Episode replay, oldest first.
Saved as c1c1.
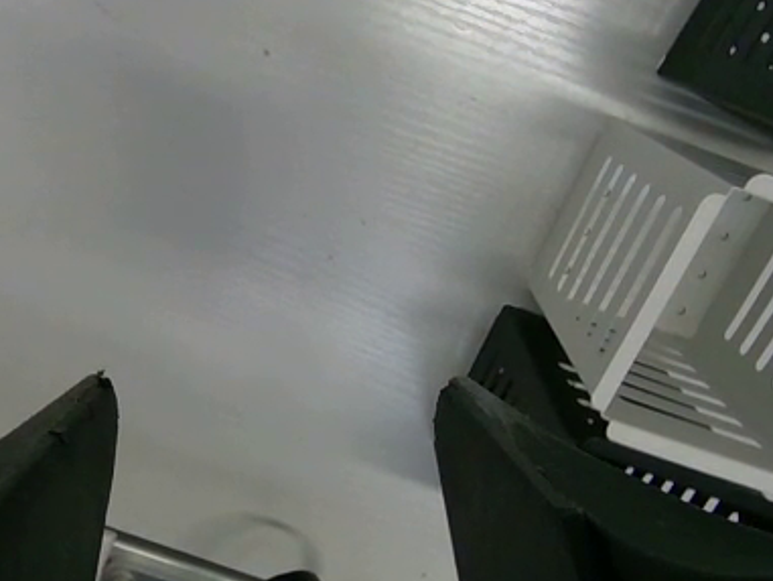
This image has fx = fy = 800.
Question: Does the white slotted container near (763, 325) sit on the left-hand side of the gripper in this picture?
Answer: Nope.

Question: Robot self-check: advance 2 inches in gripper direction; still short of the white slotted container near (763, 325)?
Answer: Yep.

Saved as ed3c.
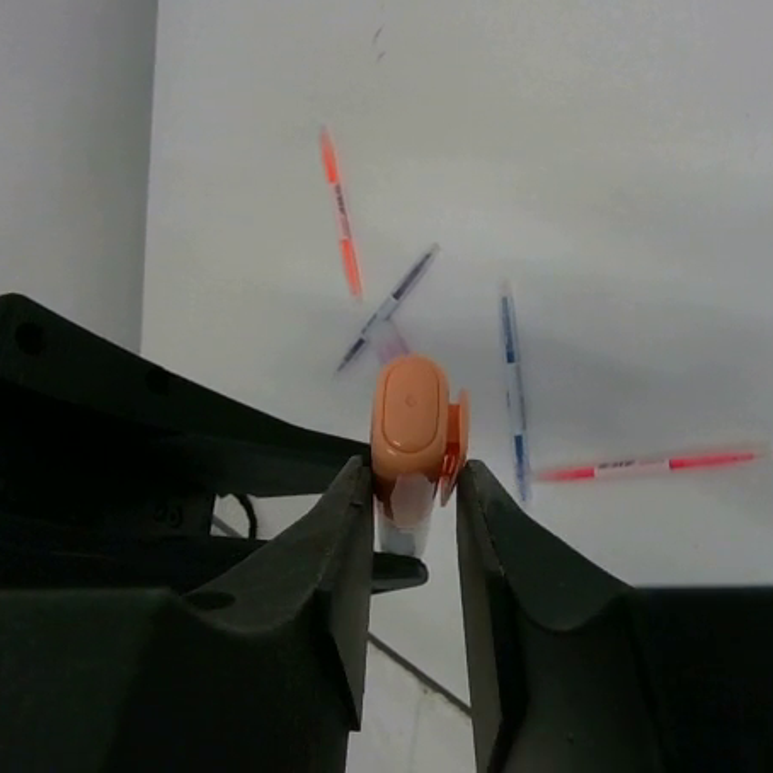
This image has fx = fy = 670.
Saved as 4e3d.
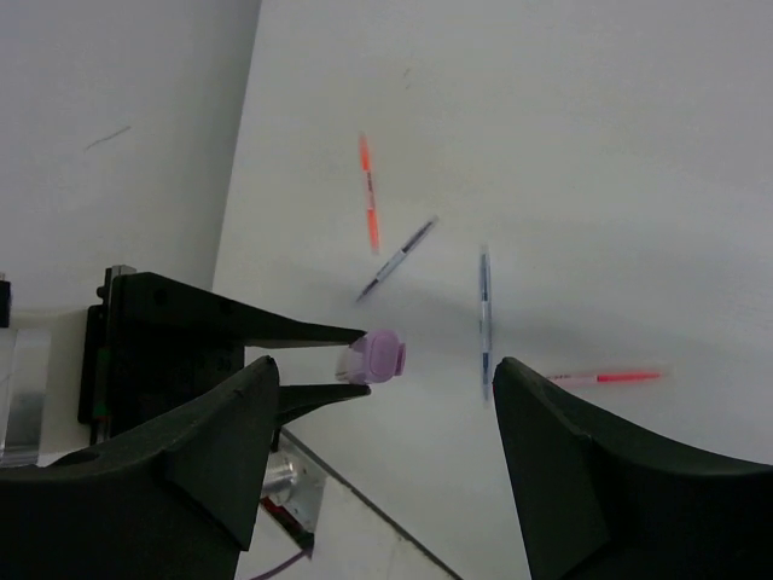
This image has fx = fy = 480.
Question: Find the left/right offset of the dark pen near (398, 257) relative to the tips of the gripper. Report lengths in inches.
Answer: right by 0.4

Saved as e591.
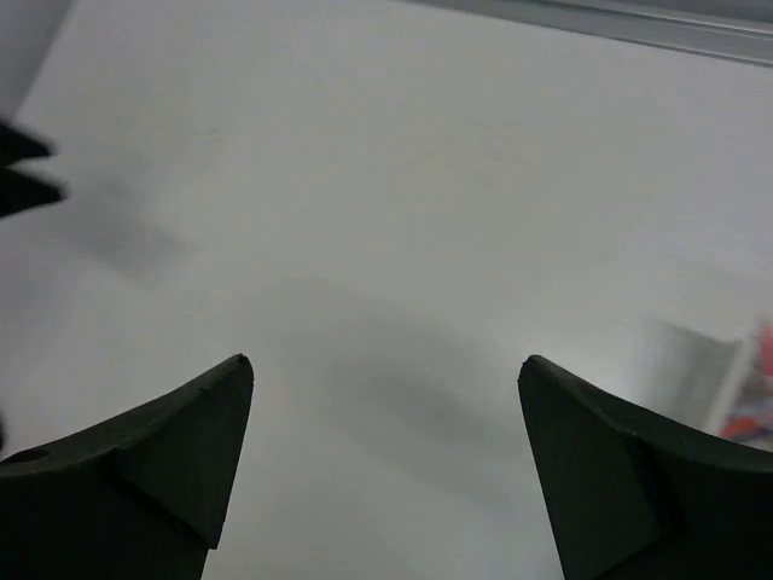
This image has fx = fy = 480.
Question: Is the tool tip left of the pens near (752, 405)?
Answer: Yep.

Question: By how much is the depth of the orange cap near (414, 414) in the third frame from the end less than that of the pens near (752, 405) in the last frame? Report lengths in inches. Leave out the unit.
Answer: 9.6

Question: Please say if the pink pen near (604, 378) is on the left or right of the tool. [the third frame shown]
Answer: right

